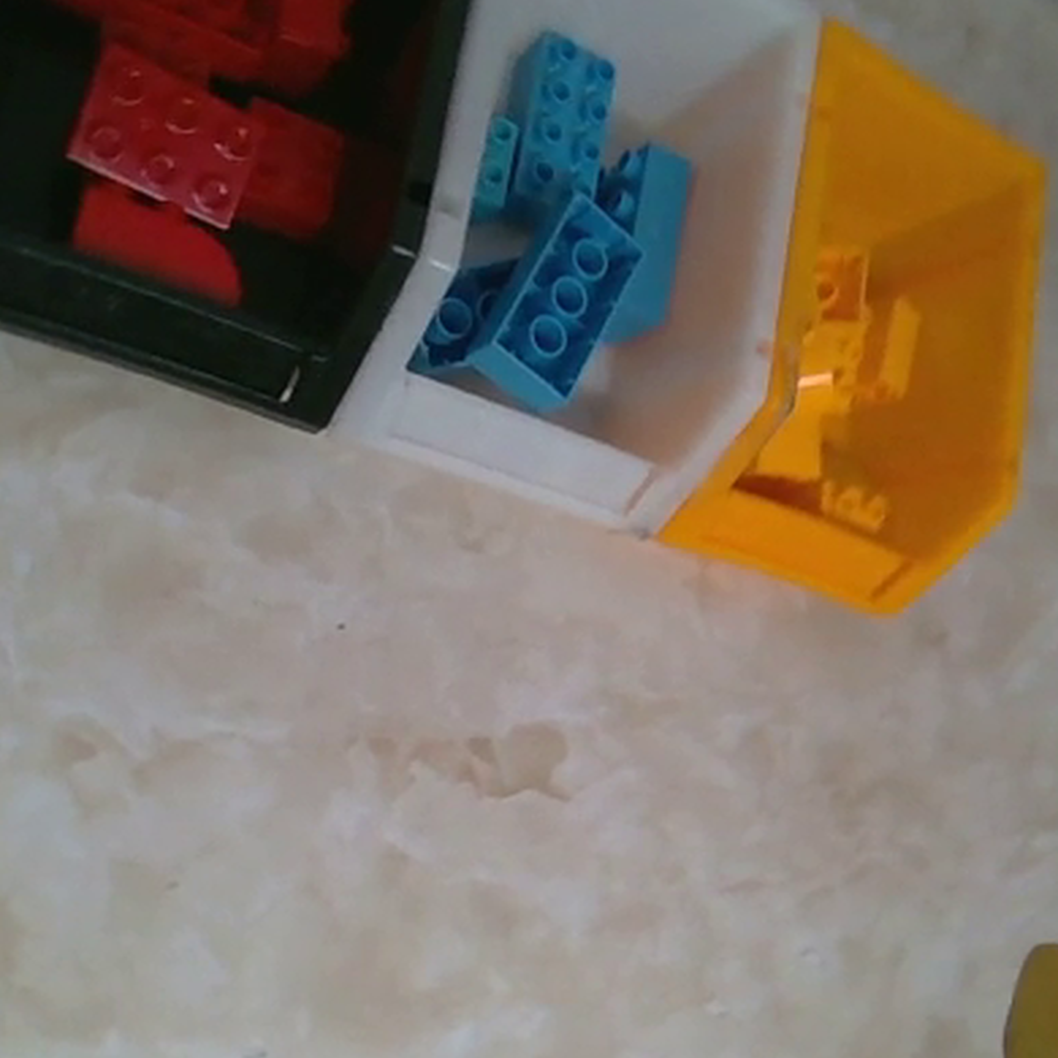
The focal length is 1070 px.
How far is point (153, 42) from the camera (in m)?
0.31
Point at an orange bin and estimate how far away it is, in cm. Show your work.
Position in the image: (874, 467)
Endpoints: (814, 587), (967, 115)
Size in the image = sqrt((967 - 814)^2 + (587 - 115)^2) = 496 px
Actual size ≈ 18.1 cm
Depth = focal length * actual size / size in the image = 1070 * 18.1 / 496 = 39.0 cm
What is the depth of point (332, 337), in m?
0.30
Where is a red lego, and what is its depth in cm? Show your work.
Position in the image: (150, 131)
Endpoints: (87, 99), (250, 173)
Size in the image = sqrt((250 - 87)^2 + (173 - 99)^2) = 179 px
Actual size ≈ 4.6 cm
Depth = focal length * actual size / size in the image = 1070 * 4.6 / 179 = 27.5 cm
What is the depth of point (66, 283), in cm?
27.7
